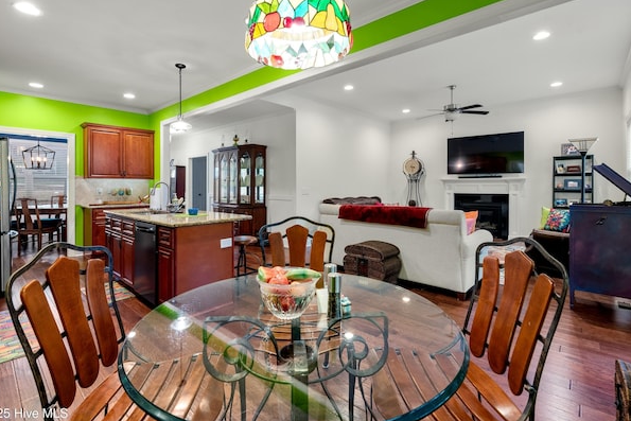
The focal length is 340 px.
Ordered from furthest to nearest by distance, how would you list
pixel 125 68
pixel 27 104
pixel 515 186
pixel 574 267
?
pixel 515 186, pixel 27 104, pixel 125 68, pixel 574 267

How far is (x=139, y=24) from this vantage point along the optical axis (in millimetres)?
3252

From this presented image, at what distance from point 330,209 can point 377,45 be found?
2441 millimetres

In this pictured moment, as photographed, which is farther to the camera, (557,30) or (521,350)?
(557,30)

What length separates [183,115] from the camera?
18.5 feet

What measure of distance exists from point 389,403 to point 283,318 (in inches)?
19.6

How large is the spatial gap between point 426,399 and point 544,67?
543 cm

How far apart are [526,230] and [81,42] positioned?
308 inches

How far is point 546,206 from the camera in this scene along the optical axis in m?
6.56

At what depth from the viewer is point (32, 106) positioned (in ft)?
17.4

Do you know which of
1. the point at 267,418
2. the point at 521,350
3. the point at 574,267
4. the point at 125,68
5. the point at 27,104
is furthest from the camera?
the point at 27,104

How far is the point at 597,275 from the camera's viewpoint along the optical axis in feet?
10.5

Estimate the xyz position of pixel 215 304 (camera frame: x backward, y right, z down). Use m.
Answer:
(-1.92, -0.56, 0.53)

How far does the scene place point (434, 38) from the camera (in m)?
2.65

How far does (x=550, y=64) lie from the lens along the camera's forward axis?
4755mm

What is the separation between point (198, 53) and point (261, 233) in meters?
2.51

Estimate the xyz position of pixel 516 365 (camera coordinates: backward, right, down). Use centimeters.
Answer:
(-118, 69, 53)

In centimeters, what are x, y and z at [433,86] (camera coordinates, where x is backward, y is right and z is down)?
(-565, 195, -206)

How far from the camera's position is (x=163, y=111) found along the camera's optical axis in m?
6.24

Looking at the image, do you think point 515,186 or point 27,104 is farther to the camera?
point 515,186

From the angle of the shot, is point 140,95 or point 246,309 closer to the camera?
point 246,309

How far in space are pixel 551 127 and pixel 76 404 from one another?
312 inches

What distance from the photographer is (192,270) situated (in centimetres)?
319
